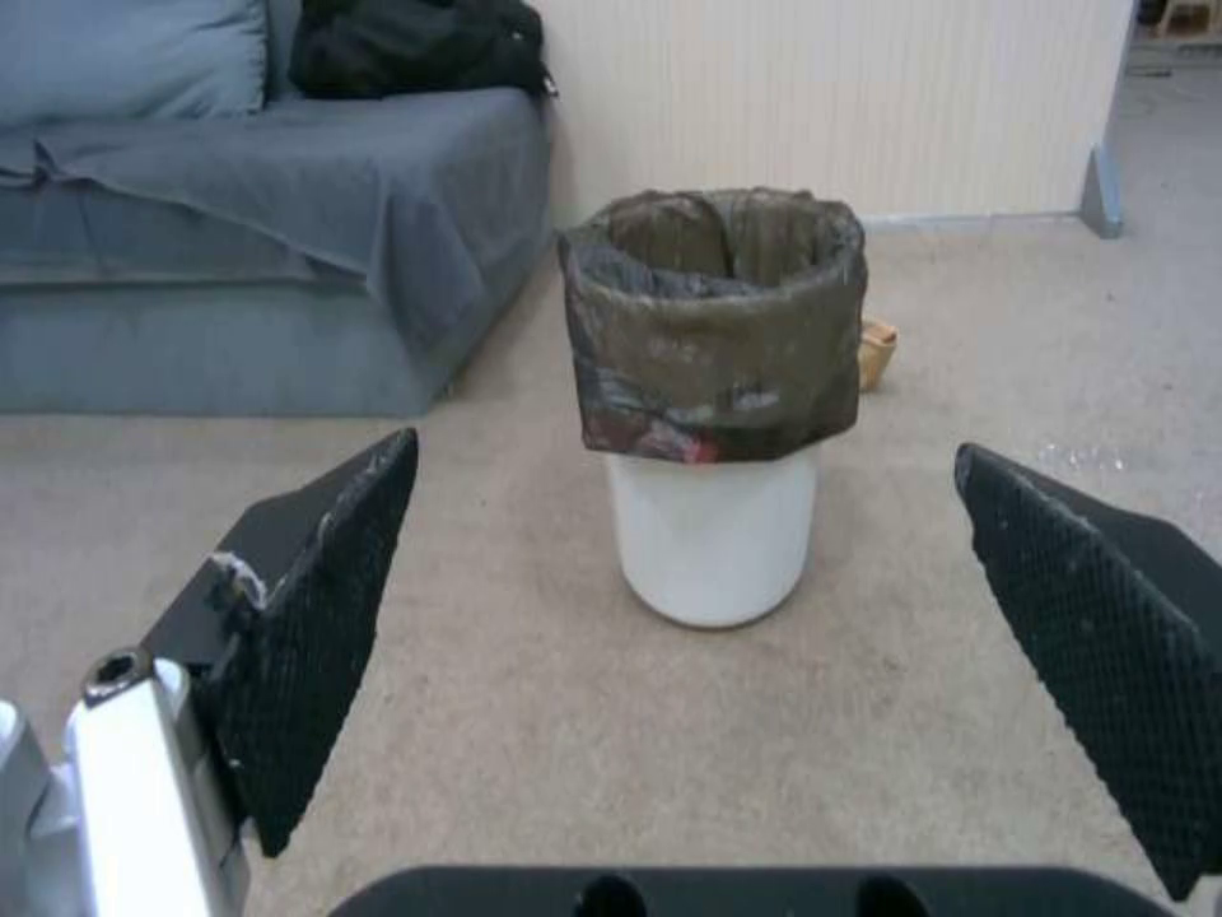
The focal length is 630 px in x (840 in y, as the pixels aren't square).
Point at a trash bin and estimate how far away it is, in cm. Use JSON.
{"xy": [710, 303], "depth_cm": 44.4}
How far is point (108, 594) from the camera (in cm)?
69.4
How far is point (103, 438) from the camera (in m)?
0.965
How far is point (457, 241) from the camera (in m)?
0.860
